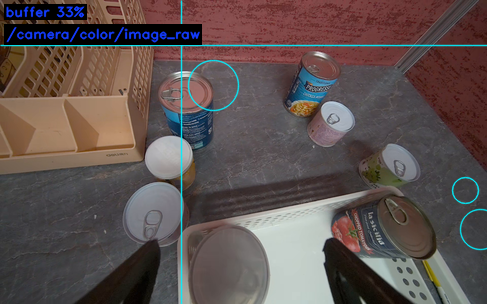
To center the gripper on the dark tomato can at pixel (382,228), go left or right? right
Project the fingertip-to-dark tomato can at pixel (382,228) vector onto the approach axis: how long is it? ~8.6 centimeters
